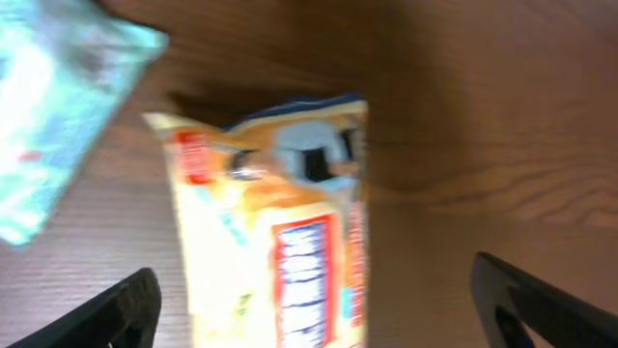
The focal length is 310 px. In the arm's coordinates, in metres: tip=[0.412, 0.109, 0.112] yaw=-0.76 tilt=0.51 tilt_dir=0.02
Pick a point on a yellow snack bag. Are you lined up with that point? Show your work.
Yellow snack bag: at (266, 174)
Where the gripper would land: (255, 231)
Gap right in the picture ≈ 0.006 m
Gap up in the picture ≈ 0.029 m
Picture right, in the arm's axes = (cos(yaw), sin(yaw)) = (cos(-0.76), sin(-0.76)) = (0.725, -0.689)
Picture up, in the arm's axes = (-sin(yaw), cos(yaw)) = (0.689, 0.725)
Move = gap right × picture right + gap up × picture up = 0.006 × (0.725, -0.689) + 0.029 × (0.689, 0.725) = (0.024, 0.017) m
Target = tip + move = (0.412, 0.109) + (0.024, 0.017) = (0.436, 0.126) m
Distance to move = √(0.024² + 0.017²) = 0.029 m
Lined up (within 0.02 m)? 0.029 ≥ 0.02, so no
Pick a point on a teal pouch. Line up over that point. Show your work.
Teal pouch: at (75, 53)
Where the gripper would land: (255, 231)
Gap right in the picture ≈ -0.085 m
Gap up in the picture ≈ 0.091 m
Picture right, in the arm's axes = (cos(yaw), sin(yaw)) = (cos(-0.76), sin(-0.76)) = (0.725, -0.689)
Picture up, in the arm's axes = (-sin(yaw), cos(yaw)) = (0.689, 0.725)
Move = gap right × picture right + gap up × picture up = -0.085 × (0.725, -0.689) + 0.091 × (0.689, 0.725) = (0.001, 0.125) m
Target = tip + move = (0.412, 0.109) + (0.001, 0.125) = (0.413, 0.234) m
Distance to move = √(0.001² + 0.125²) = 0.125 m
Already lined up (within 0.02 m)? 0.125 ≥ 0.02, so no
